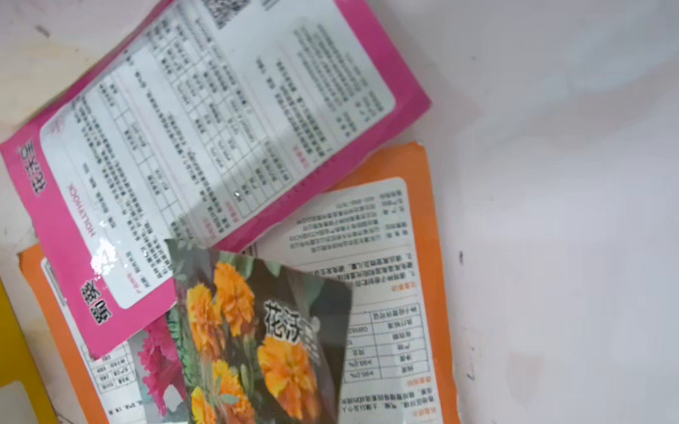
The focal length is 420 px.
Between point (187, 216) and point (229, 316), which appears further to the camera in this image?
point (187, 216)

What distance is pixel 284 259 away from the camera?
17.1 cm

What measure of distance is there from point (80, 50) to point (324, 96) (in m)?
0.13

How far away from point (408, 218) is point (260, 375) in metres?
0.08

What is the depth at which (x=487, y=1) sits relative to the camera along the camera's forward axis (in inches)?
6.62

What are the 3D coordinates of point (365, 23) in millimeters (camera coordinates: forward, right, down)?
(171, 8, -65)

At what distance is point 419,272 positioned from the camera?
166mm

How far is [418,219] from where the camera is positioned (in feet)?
0.55

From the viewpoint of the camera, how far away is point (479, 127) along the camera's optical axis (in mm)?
170

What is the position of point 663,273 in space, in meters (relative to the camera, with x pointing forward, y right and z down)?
(0.158, 0.111, 0.021)

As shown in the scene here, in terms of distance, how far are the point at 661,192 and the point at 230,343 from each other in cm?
15.7

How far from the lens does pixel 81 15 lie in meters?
0.20

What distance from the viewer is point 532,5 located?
16.5cm

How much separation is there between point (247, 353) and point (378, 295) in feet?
0.19

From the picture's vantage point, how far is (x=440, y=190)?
0.17 m

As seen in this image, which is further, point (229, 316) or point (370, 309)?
point (370, 309)

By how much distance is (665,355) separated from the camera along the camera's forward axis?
0.16m

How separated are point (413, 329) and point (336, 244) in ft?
0.14

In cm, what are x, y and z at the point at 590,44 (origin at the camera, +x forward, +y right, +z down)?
(16.2, 8.4, -5.2)

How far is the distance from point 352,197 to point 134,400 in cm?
14.5

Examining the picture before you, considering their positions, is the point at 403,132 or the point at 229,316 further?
the point at 403,132
